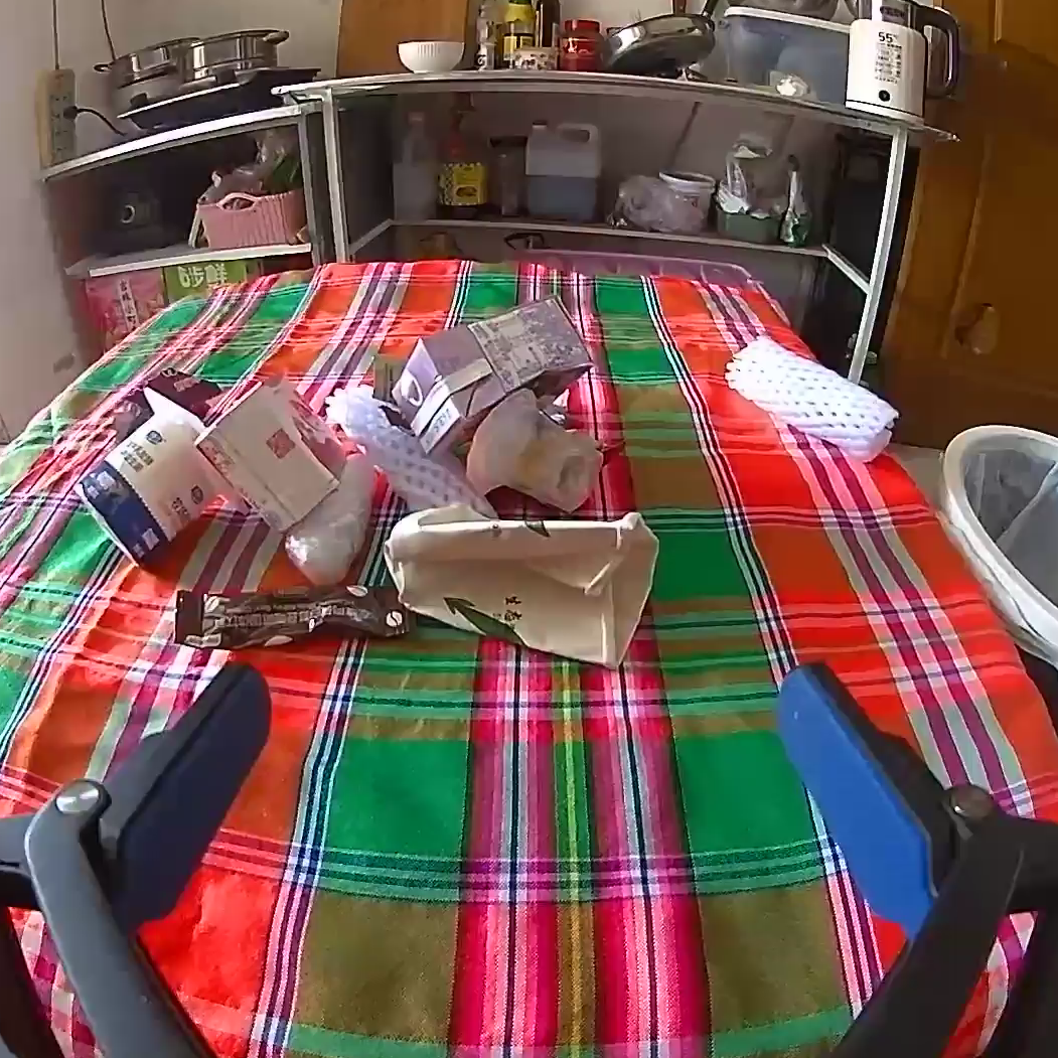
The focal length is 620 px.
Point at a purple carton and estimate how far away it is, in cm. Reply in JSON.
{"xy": [460, 370], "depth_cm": 22.9}
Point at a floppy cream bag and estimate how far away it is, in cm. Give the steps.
Position in the image: (561, 584)
Edge pixels: (388, 537), (648, 595)
Apparent size = sqrt((648 - 388)**2 + (595 - 537)**2) = 266 px
Physical size ~ 9.6 cm
Distance from the camera = focal length * physical size / apparent size = 620 * 9.6 / 266 = 22.4 cm
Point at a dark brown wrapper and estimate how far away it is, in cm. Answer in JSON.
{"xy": [208, 620], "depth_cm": 20.9}
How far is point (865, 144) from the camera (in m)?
1.087
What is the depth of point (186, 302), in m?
0.524
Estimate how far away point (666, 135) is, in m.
1.224
